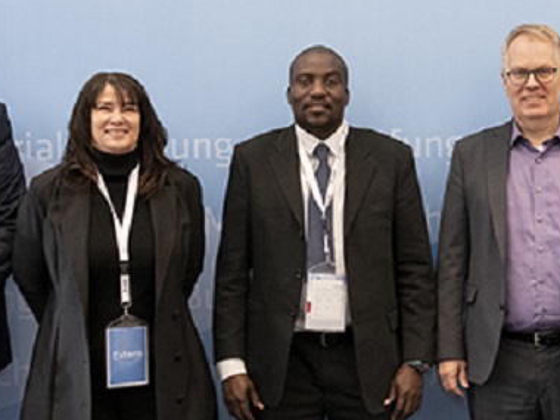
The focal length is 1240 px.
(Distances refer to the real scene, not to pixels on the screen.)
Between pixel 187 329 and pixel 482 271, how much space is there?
956mm

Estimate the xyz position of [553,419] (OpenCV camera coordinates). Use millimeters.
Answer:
(876, 668, 3986)

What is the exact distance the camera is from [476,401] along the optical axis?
4.08 m

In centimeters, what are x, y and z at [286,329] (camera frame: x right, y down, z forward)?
(2, 38, 399)

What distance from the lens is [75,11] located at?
4483mm

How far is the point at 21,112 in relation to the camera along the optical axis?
4518 millimetres

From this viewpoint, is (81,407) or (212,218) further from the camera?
(212,218)

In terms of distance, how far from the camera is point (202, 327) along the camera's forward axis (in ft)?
15.1

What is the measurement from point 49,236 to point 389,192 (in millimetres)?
1080

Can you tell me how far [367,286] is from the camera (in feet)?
13.0

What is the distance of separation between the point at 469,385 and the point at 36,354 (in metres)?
1.39

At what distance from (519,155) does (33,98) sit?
5.77ft

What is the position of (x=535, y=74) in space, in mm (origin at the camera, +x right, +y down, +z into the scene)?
(821, -433, 3910)

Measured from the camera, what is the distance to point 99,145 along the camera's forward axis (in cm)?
388

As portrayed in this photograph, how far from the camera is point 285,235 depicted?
4011mm

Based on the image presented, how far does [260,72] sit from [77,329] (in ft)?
3.93

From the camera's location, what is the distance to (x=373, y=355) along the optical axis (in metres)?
3.98

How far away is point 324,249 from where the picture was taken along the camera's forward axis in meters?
4.04

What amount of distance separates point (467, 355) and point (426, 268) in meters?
0.31
